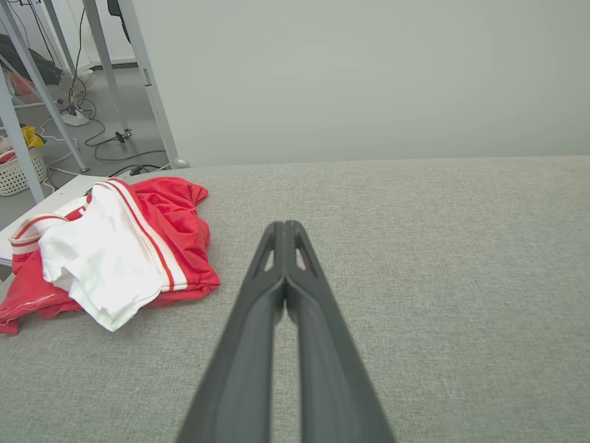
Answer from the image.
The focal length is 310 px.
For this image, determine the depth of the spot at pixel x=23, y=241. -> 28.3 centimetres
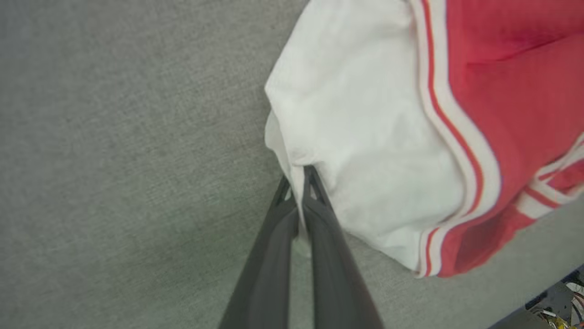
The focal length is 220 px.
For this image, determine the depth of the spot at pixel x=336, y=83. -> 11.0 centimetres
